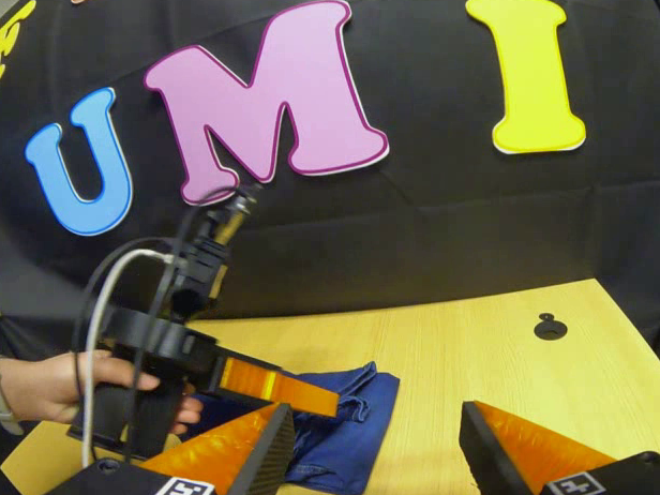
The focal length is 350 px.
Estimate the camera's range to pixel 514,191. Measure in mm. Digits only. 457
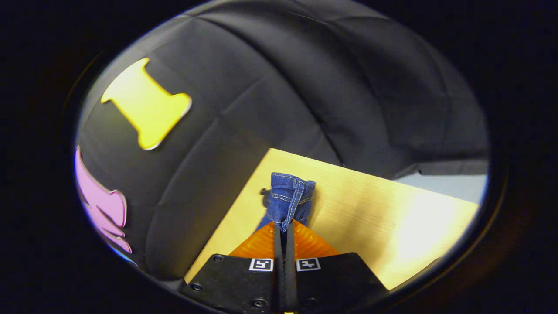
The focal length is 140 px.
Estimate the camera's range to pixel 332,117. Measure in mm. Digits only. 464
